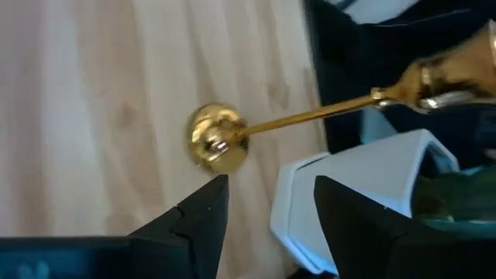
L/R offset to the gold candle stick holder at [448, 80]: 66 mm right
